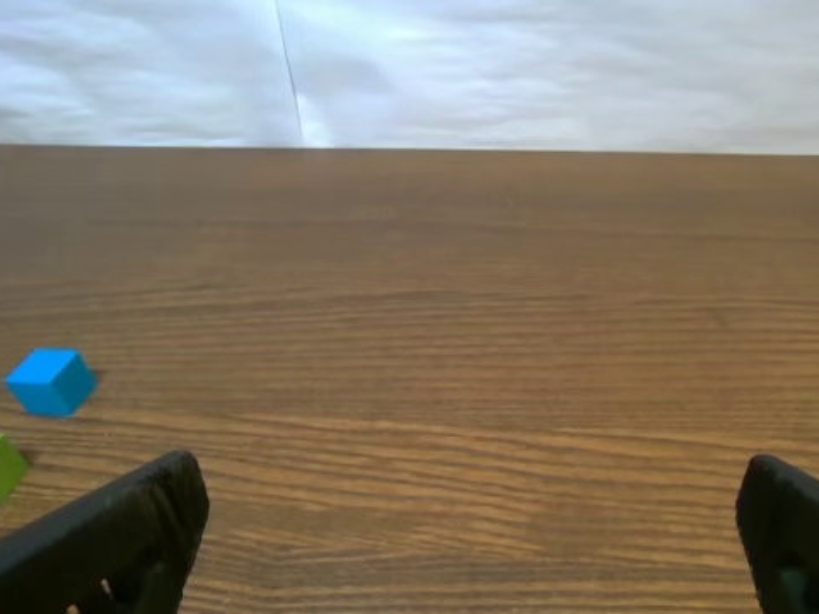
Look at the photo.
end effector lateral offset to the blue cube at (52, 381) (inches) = 9 to the left
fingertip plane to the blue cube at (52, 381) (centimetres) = 17
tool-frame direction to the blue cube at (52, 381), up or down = down
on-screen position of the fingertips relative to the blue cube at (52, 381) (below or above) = below
